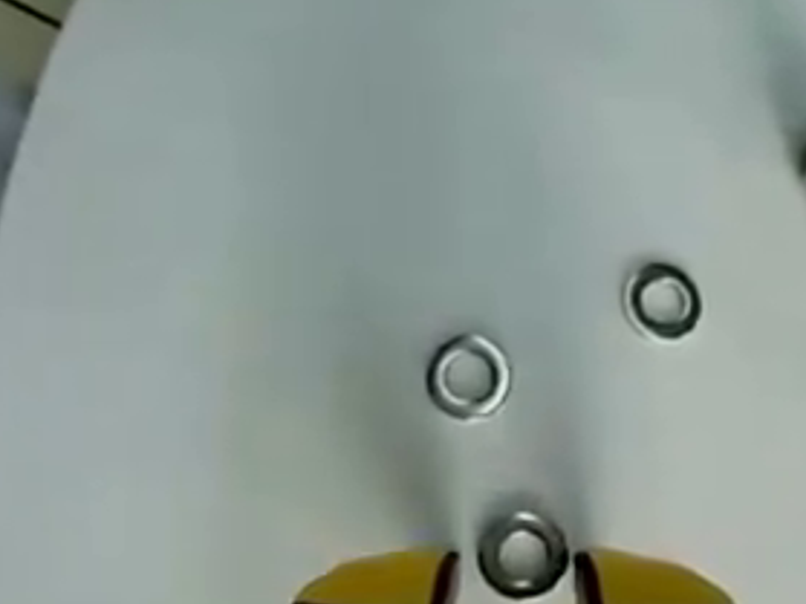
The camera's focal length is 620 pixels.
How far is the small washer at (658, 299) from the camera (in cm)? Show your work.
True span: about 2.0 cm
Edge pixels: (633, 273), (690, 331)
Span in the image = sqrt((690 - 633)^2 + (331 - 273)^2) = 81 px
Distance from the camera = focal length * true span / span in the image = 620 * 2.0 / 81 = 15.3 cm
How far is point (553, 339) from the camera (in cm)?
14.3
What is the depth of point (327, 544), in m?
0.12
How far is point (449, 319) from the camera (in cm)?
14.5
